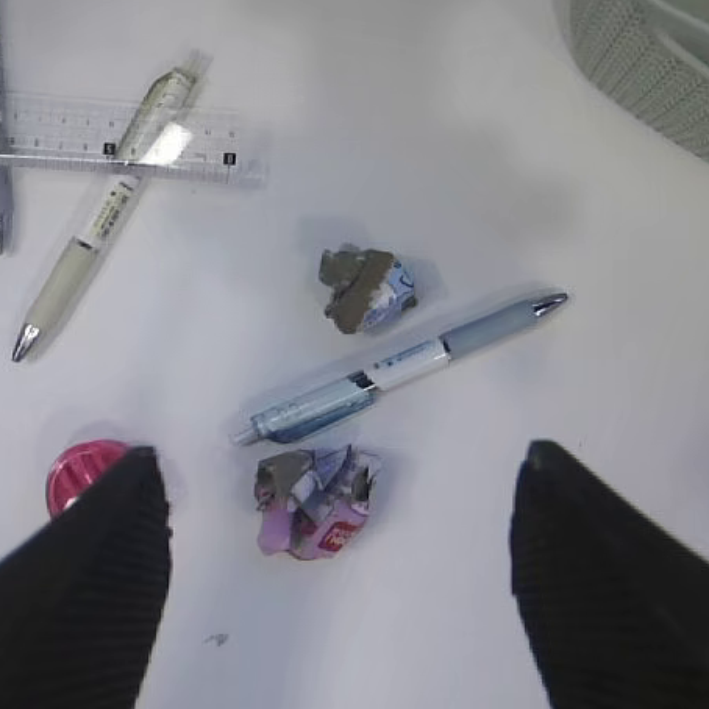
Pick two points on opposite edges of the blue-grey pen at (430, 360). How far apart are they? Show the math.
Actual size ≈ 14.4 cm
Edge pixels: (236, 444), (560, 305)
Size in pixels = √((560 − 236)² + (444 − 305)²) = 353 px
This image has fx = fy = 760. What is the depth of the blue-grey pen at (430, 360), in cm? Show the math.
Depth = focal length × actual size ÷ size in pixels = 760 × 14.4 ÷ 353 = 31.0 cm
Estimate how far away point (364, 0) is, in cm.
33.8
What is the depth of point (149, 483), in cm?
10.7
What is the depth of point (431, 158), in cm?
32.9
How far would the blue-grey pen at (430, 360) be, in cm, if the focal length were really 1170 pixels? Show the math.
Depth = focal length × actual size ÷ size in pixels = 1170 × 14.4 ÷ 353 = 47.7 cm
